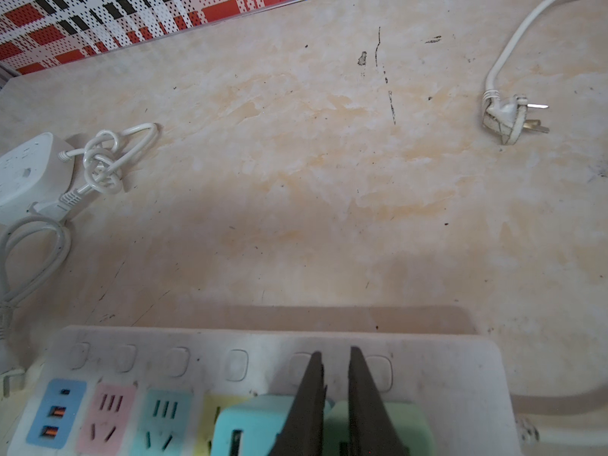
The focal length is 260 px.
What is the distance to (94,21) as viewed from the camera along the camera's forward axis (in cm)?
52.1

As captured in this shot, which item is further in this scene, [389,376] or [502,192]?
[502,192]

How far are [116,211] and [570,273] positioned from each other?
1.347ft

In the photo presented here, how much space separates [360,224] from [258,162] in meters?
0.126

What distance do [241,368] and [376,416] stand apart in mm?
113

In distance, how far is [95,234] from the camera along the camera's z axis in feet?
0.996

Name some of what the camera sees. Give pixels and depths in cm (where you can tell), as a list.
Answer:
- teal plug (250, 426): 10.3 cm
- mint plug (408, 426)

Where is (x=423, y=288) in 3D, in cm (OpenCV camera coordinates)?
(8.3, 3.8, 16.8)

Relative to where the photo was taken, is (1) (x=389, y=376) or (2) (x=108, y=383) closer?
(1) (x=389, y=376)

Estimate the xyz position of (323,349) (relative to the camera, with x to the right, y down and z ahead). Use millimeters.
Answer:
(12, 64, 146)

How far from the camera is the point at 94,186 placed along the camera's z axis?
0.311 m

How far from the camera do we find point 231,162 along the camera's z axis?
0.918 feet

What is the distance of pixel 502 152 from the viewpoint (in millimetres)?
185

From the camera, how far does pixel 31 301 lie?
293mm

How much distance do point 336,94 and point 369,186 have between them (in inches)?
4.63

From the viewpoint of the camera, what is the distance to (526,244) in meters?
0.155

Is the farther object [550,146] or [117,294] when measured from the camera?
[117,294]

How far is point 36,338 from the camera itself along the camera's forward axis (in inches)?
10.58
